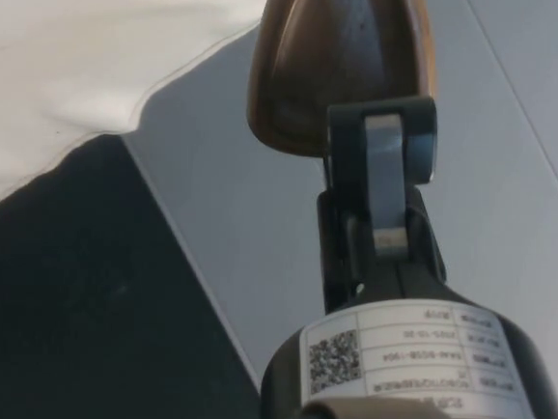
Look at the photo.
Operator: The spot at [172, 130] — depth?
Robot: about 132 cm
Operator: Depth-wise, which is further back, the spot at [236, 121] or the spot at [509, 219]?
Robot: the spot at [236, 121]
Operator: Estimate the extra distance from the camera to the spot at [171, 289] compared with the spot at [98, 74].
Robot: about 87 cm
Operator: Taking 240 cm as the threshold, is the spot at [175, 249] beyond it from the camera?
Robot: no
